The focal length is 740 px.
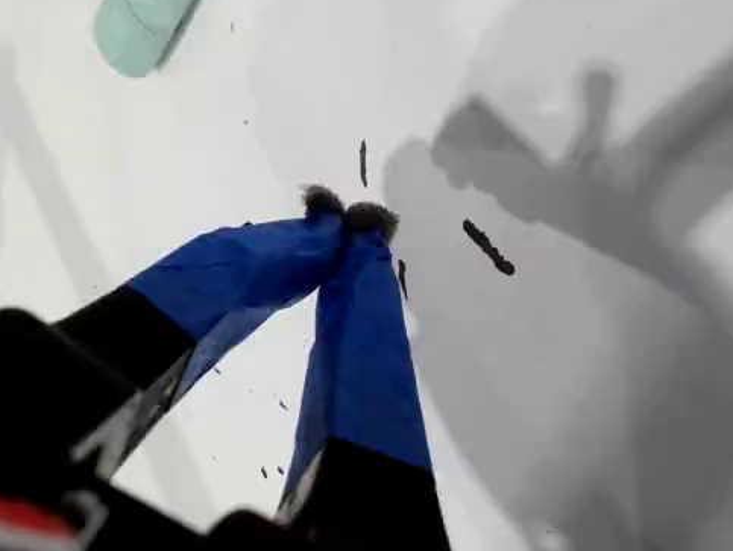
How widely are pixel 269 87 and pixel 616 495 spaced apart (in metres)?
0.137

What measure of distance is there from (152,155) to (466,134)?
131 millimetres

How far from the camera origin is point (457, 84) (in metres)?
0.168

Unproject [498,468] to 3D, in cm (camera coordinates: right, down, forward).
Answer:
(3.3, 4.8, 18.6)

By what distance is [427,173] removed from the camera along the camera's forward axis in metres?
0.179

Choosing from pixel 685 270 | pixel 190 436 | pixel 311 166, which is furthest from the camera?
pixel 190 436

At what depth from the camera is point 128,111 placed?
0.858 feet

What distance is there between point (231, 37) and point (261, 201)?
1.86 inches

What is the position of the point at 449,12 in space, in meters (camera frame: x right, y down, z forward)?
(0.018, -0.057, 0.166)

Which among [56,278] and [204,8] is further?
[56,278]

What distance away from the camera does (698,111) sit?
0.450 ft

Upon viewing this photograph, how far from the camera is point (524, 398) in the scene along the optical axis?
0.176 meters

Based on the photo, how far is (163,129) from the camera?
0.249m

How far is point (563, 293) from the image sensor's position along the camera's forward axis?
0.535 feet

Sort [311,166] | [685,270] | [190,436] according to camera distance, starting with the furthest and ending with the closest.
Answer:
[190,436], [311,166], [685,270]

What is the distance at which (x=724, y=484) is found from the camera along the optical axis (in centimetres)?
15.0

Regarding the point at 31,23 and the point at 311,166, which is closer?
the point at 311,166

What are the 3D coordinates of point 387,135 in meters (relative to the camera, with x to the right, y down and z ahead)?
(0.005, -0.034, 0.185)

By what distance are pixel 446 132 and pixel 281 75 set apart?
57 millimetres

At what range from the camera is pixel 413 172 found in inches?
7.16

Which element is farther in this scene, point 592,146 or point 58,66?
point 58,66

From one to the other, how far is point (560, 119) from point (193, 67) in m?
0.124

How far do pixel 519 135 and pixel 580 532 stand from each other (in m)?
0.091
